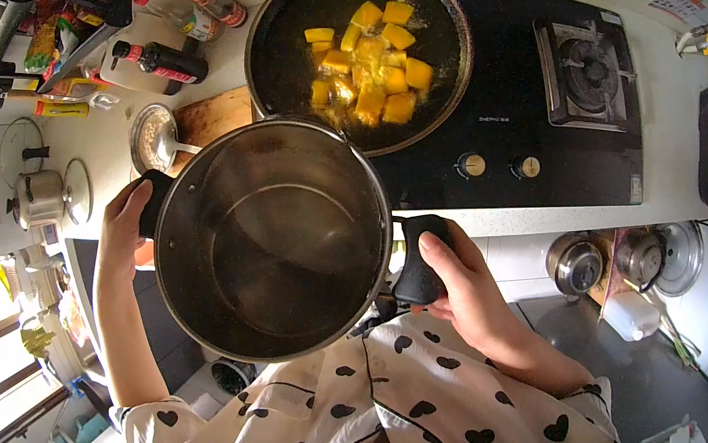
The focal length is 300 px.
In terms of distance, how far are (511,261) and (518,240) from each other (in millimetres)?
106

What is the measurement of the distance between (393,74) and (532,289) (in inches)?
46.29

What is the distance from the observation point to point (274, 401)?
0.231 m

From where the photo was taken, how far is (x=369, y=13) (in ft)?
1.128

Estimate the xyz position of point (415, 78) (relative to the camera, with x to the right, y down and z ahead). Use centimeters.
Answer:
(8.3, -18.8, 35.6)

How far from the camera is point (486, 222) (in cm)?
51.1

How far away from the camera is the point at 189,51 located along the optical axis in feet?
1.702

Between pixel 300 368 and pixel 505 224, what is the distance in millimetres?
429

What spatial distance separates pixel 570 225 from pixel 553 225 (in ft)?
0.136

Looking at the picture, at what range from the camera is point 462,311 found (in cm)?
21.3

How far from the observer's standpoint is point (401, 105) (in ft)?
1.202

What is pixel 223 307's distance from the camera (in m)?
0.370

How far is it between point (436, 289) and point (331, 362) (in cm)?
17.9

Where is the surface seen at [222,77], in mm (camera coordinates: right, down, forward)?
(-283, -313, 549)

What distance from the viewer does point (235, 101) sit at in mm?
532

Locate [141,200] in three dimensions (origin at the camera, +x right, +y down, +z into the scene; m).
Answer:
(-0.228, -0.021, 0.261)

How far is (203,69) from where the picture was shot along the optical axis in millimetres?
541
